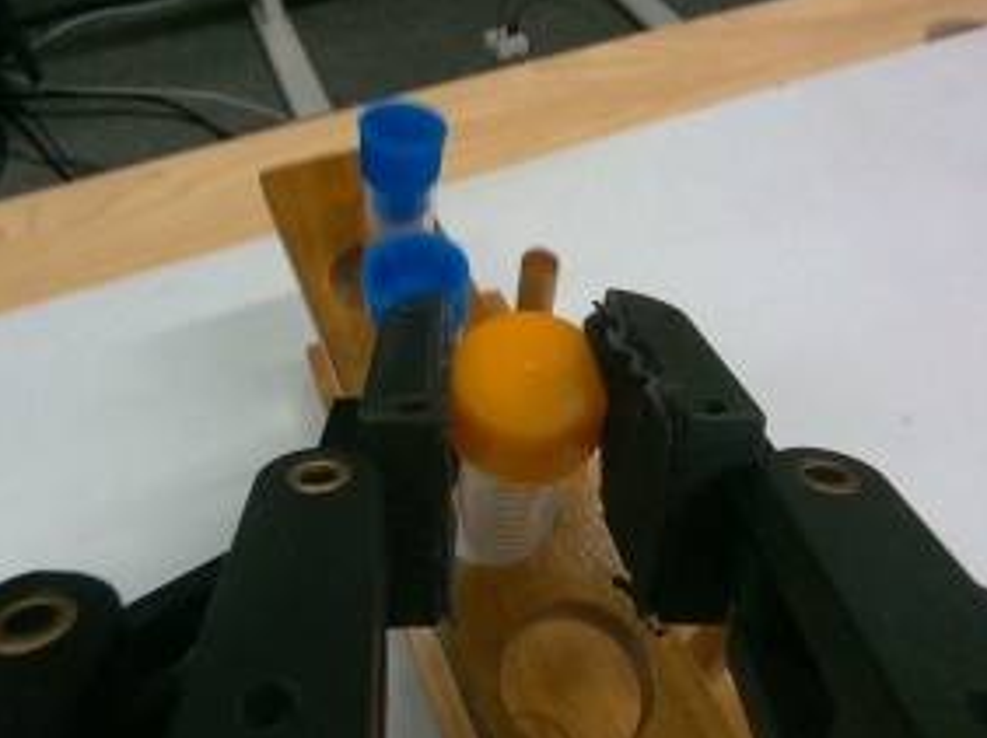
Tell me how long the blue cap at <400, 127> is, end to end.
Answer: 2.2 cm.
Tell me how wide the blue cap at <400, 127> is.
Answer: 1.4 cm.
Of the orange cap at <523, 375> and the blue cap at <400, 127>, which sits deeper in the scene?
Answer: The blue cap.
